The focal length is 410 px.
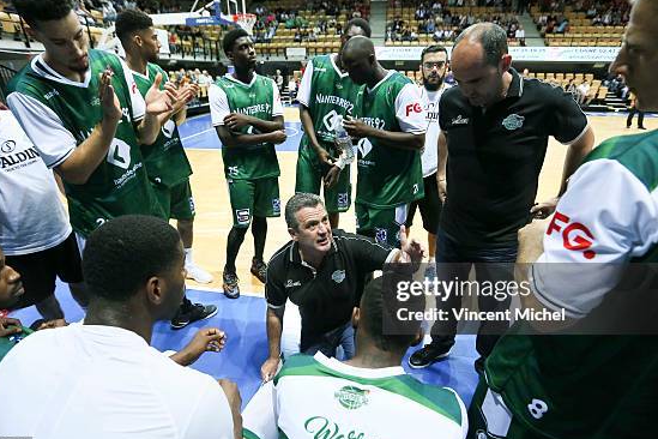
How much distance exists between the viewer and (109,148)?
2279 mm

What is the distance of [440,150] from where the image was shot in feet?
10.1

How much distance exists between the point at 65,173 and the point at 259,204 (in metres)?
1.94

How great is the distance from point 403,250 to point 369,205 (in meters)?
1.19

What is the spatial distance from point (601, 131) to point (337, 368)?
14200 millimetres

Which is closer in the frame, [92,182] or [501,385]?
[501,385]

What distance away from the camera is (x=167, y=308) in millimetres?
1286

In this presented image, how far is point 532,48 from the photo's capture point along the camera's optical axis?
21083mm

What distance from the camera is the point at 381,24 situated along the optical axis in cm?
2769

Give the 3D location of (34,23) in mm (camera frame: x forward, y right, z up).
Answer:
(1926, -1431, 951)

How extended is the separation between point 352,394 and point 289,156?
27.6 feet

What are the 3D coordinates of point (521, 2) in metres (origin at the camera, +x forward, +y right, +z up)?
(26.30, 12.27, 13.80)

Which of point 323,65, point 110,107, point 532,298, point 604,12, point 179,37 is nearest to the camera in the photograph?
point 532,298

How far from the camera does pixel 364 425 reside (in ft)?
4.04

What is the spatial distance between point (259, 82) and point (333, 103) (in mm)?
751

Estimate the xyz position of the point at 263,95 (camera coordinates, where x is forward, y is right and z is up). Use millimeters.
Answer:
(3743, -612, 1148)

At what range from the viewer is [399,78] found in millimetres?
3162

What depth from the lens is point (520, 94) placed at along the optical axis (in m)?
2.20

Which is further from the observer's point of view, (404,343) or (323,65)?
(323,65)

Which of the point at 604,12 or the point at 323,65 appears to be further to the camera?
the point at 604,12

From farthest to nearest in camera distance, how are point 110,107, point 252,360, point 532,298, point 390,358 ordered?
point 252,360 > point 110,107 > point 390,358 > point 532,298

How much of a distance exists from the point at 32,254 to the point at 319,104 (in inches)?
97.1

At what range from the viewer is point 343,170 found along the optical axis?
3.83m
